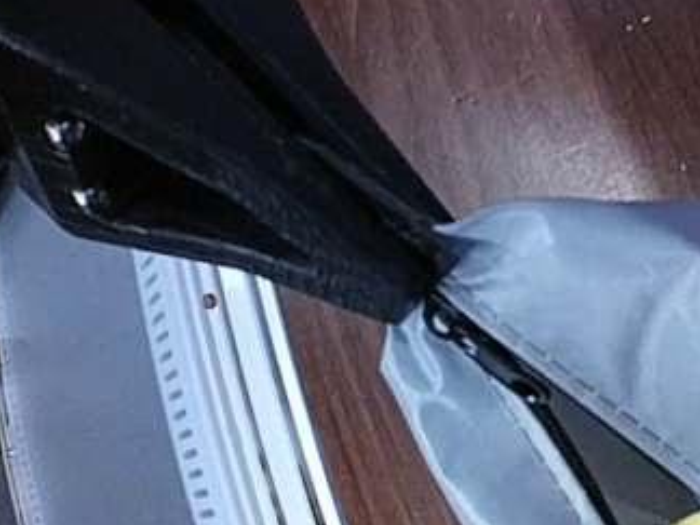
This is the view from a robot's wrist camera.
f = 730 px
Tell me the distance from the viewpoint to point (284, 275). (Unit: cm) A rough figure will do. Depth: 13 cm.
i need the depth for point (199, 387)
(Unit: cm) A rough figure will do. It's 37 cm away.
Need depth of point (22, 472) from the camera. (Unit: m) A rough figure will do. 0.67 m from the camera.
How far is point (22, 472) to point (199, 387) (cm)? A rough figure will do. Estimated: 41 cm.
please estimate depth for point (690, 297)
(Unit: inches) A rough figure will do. I'd say 4 in.
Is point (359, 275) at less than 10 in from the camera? yes
